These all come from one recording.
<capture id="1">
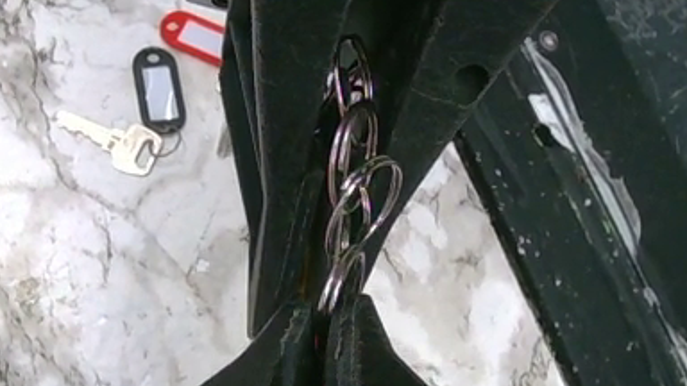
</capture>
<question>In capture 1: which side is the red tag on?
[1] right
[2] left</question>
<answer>2</answer>
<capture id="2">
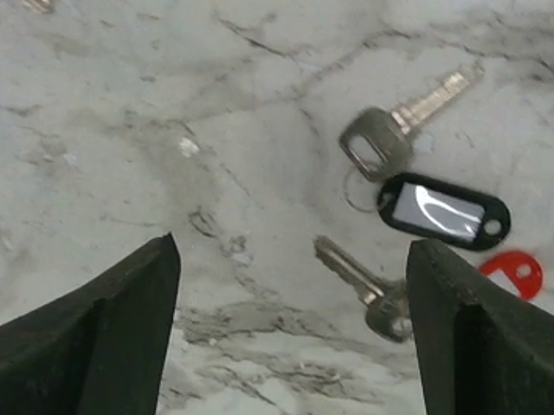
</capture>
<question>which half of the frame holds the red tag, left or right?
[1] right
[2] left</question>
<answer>1</answer>
